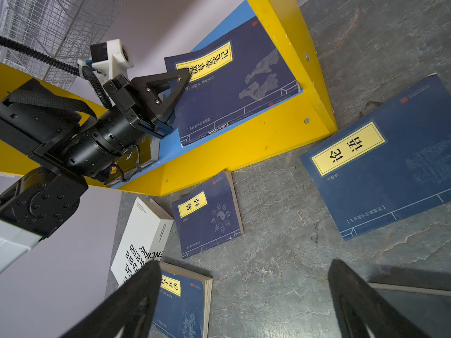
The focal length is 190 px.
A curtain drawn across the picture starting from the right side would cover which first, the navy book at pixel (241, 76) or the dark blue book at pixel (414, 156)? the dark blue book
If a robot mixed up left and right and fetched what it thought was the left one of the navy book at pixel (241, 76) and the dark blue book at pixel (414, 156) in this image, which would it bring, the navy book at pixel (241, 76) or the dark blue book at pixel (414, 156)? the dark blue book
